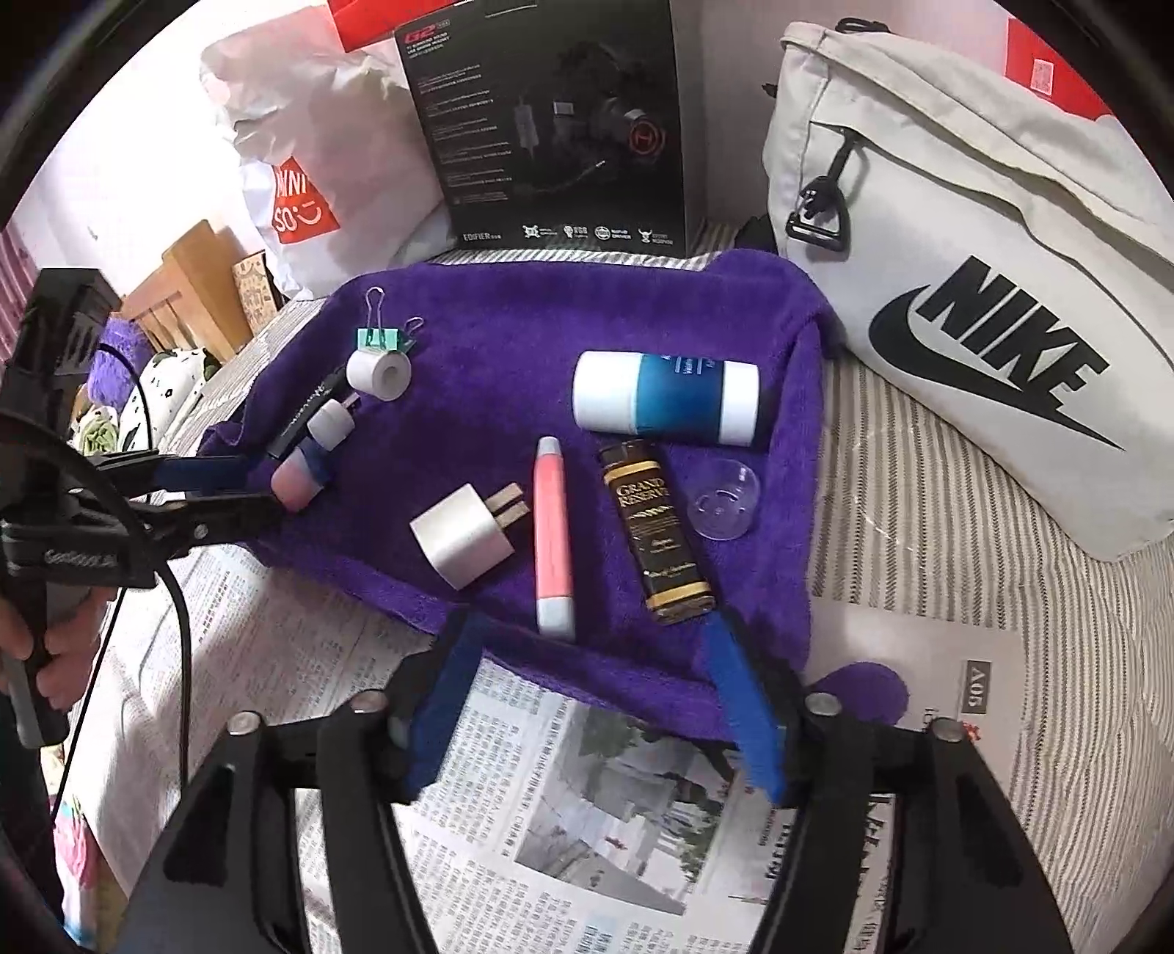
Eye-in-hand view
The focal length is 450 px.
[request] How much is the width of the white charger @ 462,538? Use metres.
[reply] 0.031 m.
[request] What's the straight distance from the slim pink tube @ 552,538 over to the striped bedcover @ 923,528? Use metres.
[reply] 0.161 m.
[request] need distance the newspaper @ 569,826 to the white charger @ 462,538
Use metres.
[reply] 0.108 m.
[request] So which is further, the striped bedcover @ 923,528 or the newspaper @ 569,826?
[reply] The striped bedcover.
